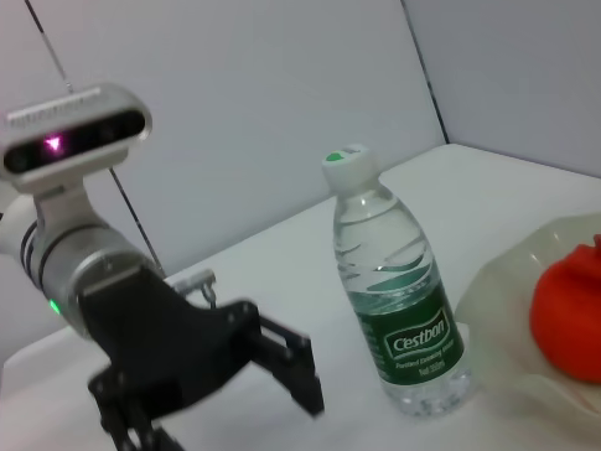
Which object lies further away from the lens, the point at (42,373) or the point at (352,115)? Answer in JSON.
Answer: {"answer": "point at (352,115)"}
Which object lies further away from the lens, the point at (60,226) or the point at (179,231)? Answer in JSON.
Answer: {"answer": "point at (179,231)"}
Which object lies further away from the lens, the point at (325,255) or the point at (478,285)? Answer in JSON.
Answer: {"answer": "point at (325,255)"}
